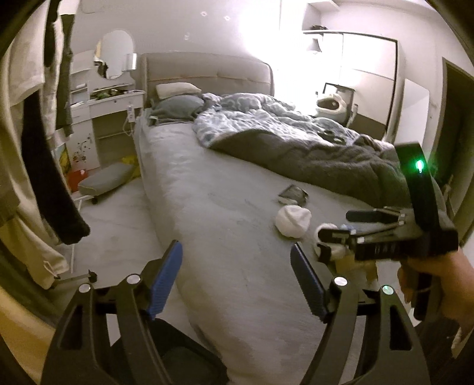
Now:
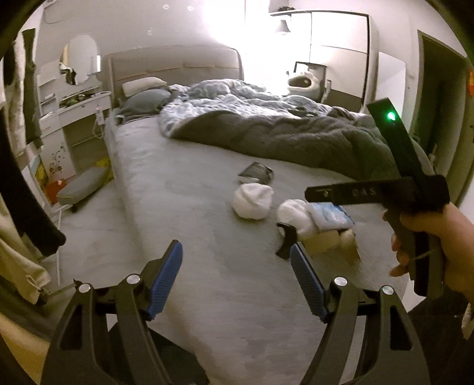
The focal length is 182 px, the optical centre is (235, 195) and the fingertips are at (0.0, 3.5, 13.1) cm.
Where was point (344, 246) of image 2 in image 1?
[367, 266]
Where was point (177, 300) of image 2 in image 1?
[221, 303]
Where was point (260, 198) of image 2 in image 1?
[301, 220]
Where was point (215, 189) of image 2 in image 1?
[257, 206]
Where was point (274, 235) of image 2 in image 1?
[310, 253]
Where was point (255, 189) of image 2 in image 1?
[297, 211]
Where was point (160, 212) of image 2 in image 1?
[205, 222]
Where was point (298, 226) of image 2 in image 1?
[333, 247]
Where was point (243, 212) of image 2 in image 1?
[285, 231]
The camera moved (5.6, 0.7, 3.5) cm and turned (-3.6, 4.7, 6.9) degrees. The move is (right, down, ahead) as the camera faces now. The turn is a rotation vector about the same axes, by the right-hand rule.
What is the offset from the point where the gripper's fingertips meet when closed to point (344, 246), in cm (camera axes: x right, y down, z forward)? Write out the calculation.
Same point in image 1: (367, 266)
Lens distortion: too large to triangulate
Depth by eye ≈ 20.2 cm
Right of the camera ≈ 14.4 cm
Down from the camera ≈ 6.6 cm
Offset = (right, down, depth) - fingertips = (14.4, 6.6, 20.2) - (0.0, 3.5, 13.1) = (14.4, 3.1, 7.1) cm
Between the fingers? no
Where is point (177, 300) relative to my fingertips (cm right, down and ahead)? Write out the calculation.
Same point in image 1: (221, 303)
Lens distortion: too large to triangulate
Depth by eye ≈ 20.3 cm
Right of the camera ≈ -7.7 cm
Down from the camera ≈ 13.8 cm
Offset = (right, down, depth) - fingertips = (-7.7, 13.8, 20.3) - (0.0, 3.5, 13.1) = (-7.7, 10.3, 7.2) cm
Between the fingers? no
